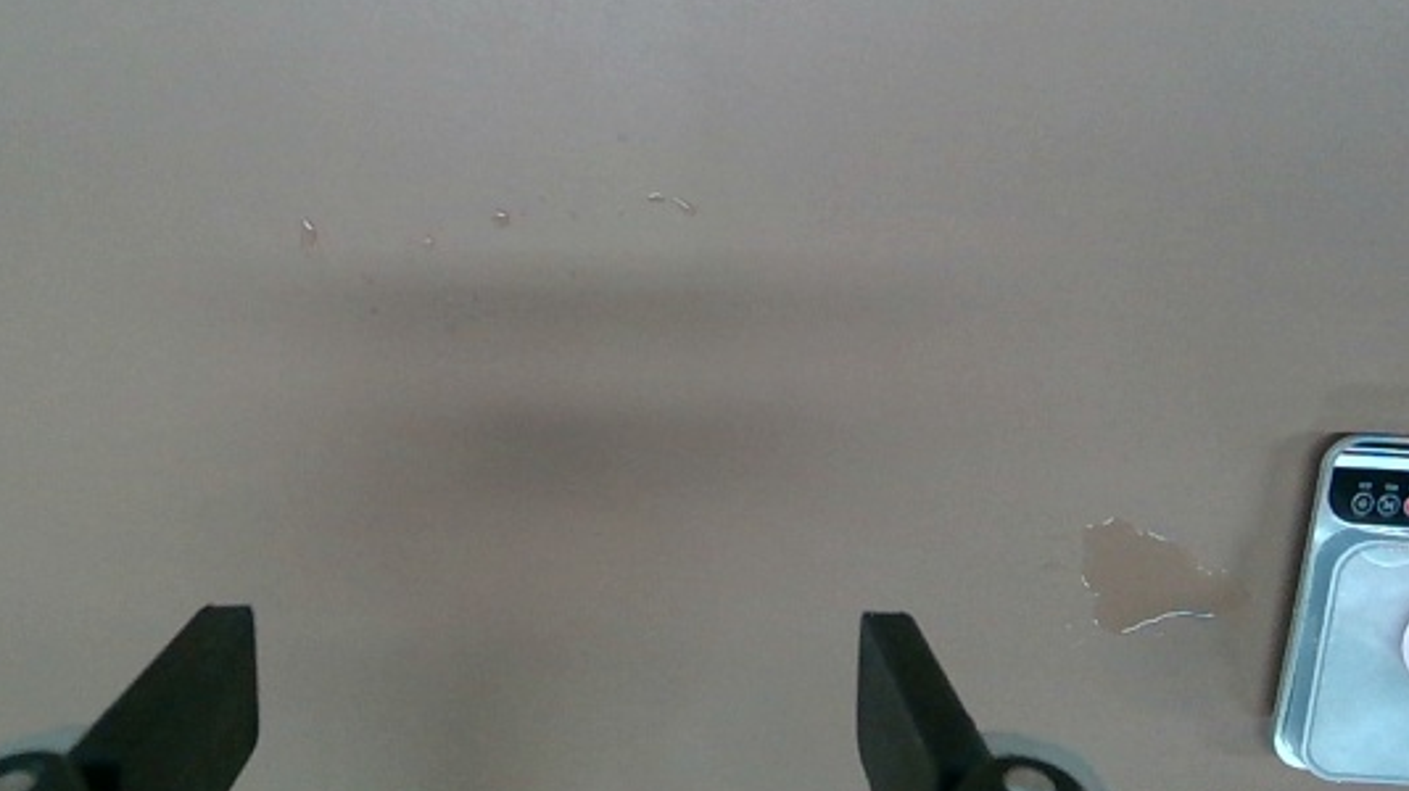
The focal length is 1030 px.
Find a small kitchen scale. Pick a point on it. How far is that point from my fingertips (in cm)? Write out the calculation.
Where the fingertips would meet: at (561, 635), depth ≈ 16.4 cm
Small kitchen scale: at (1370, 678), depth ≈ 55.8 cm
Forward = object depth - fingertip depth = 55.8 - 16.4 = 39.4 cm
Right of the fingertips ≈ 42.0 cm
Down from the fingertips ≈ 17.5 cm
Distance = √(forward² + right² + down²) = √(39.4² + 42.0² + 17.5²) = 60.2 cm
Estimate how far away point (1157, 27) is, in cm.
52.7
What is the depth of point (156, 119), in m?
0.534
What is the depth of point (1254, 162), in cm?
54.0
